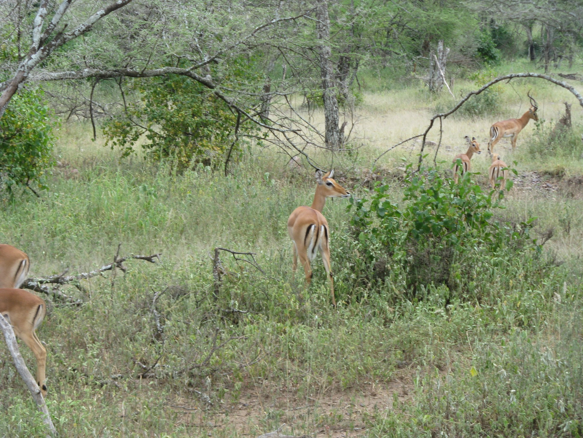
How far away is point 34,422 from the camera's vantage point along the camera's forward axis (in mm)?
6211

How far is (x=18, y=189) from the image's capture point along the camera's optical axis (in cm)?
1581

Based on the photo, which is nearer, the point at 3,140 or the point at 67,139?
the point at 3,140

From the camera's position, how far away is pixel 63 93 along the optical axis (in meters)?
22.2

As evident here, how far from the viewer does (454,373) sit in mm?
7777

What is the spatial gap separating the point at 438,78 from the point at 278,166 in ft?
72.3

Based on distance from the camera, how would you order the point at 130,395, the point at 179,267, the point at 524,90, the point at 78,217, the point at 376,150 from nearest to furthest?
the point at 130,395
the point at 179,267
the point at 78,217
the point at 376,150
the point at 524,90

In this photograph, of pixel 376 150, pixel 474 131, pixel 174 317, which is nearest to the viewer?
pixel 174 317

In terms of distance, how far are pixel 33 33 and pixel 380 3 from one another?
2819 centimetres

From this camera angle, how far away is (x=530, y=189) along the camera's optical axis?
64.8ft

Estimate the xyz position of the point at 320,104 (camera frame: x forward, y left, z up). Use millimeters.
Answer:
(26328, -647, 2586)

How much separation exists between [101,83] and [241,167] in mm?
11470

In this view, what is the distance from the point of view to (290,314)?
31.7ft

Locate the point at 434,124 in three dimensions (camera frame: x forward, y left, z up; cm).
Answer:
(3012, -369, 243)

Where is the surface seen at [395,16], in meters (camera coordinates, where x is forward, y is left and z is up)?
(33.03, -2.94, 5.73)

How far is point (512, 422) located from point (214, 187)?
10383 millimetres

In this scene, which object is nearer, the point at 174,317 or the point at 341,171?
the point at 174,317

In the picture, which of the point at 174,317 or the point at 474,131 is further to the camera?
the point at 474,131

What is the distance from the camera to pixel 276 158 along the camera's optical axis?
20719 millimetres

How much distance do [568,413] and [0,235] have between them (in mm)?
8019

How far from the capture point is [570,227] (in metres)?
14.1

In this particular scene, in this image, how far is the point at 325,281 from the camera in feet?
35.1

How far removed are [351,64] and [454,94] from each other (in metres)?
11.8
